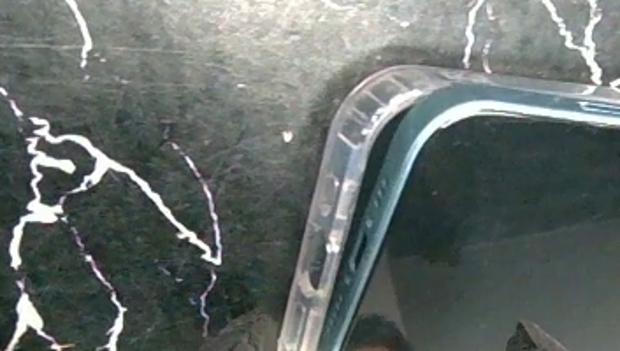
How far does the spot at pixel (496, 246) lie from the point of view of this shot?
146 mm.
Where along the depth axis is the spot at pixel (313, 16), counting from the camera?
Close to 126 mm.
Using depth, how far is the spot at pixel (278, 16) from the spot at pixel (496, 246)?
About 61 mm apart.
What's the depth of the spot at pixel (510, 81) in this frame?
140 mm from the camera.
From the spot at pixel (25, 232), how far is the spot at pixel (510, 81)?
About 87 mm, straight-line.
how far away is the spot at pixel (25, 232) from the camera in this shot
The spot at pixel (25, 232) sits about 122 mm away.
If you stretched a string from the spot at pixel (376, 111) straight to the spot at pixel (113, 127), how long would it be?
Estimated: 42 mm.
